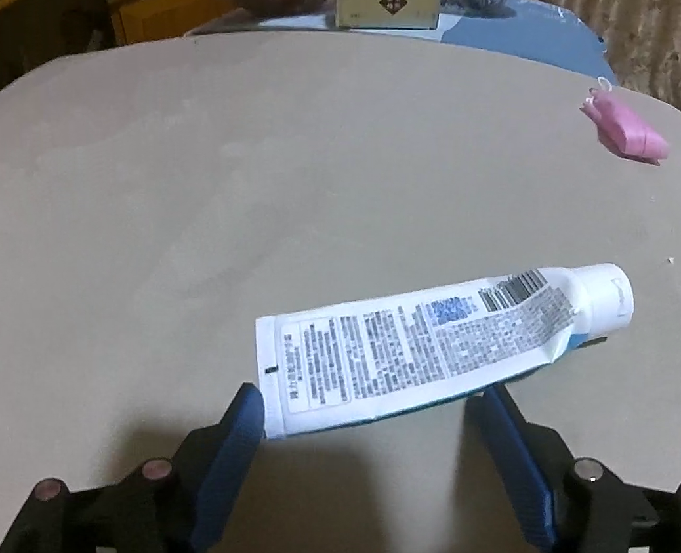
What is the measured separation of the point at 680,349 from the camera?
0.126 metres

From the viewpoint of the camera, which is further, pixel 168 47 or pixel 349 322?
pixel 168 47

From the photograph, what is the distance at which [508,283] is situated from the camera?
14.2cm

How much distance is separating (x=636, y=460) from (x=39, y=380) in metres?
0.234

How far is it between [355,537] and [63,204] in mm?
248

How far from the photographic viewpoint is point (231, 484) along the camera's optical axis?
0.280 ft

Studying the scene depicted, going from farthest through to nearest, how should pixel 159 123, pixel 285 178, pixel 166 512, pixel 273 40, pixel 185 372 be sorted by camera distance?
pixel 273 40 → pixel 159 123 → pixel 285 178 → pixel 185 372 → pixel 166 512

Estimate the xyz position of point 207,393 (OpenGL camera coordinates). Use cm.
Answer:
(-4.6, -4.0, -13.0)

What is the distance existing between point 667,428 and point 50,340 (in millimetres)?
257

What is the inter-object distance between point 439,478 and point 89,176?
26.7 centimetres

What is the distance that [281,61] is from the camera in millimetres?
336

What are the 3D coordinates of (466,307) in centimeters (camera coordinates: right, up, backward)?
(4.4, -1.1, -13.8)

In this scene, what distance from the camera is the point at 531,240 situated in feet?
0.558

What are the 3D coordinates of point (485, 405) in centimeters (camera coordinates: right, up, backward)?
(4.3, -3.8, -11.0)

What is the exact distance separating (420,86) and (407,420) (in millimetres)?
253

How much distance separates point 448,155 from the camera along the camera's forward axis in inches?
8.52

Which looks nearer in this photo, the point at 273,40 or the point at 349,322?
the point at 349,322

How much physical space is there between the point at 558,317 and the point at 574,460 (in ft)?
0.190

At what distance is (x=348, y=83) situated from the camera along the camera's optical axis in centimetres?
28.8

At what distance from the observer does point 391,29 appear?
39.7 centimetres

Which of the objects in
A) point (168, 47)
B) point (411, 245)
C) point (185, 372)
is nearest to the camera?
point (185, 372)

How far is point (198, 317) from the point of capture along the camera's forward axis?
151 mm

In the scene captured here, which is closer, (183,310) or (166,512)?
(166,512)
